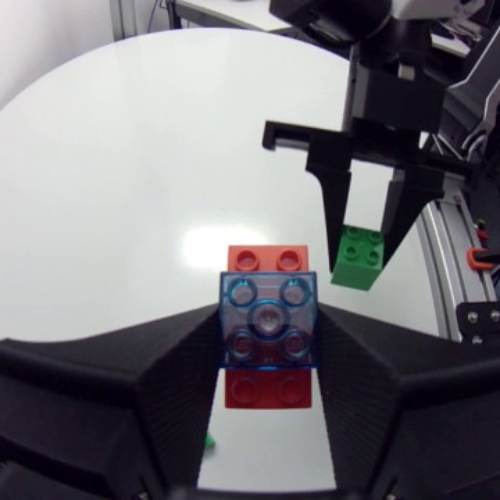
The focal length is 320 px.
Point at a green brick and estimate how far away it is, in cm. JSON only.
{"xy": [359, 257], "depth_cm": 20.6}
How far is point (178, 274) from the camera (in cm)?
34.2
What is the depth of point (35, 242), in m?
0.342
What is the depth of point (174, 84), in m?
0.574
